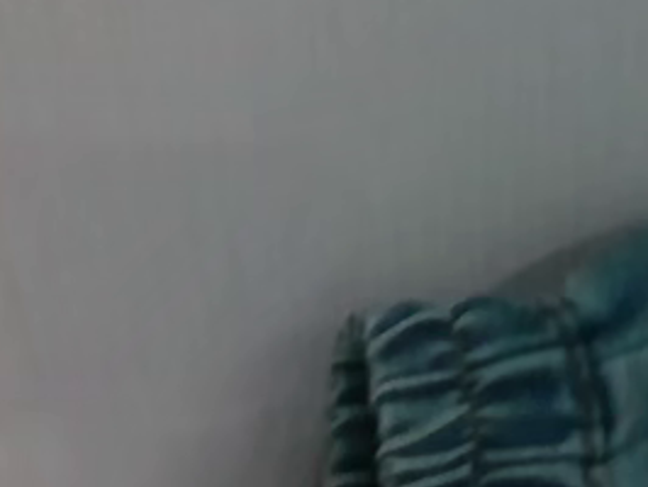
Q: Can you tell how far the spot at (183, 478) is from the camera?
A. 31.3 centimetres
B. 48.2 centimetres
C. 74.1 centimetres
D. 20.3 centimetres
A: A
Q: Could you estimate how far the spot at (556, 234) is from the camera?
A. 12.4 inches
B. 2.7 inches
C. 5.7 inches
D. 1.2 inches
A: A
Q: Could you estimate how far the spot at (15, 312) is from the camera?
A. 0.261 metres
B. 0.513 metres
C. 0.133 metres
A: A
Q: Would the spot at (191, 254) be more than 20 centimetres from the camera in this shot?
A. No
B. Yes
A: B
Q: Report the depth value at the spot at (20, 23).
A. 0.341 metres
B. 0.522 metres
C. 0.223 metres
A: C
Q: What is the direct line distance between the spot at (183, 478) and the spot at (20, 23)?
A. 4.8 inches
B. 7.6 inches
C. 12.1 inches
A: A
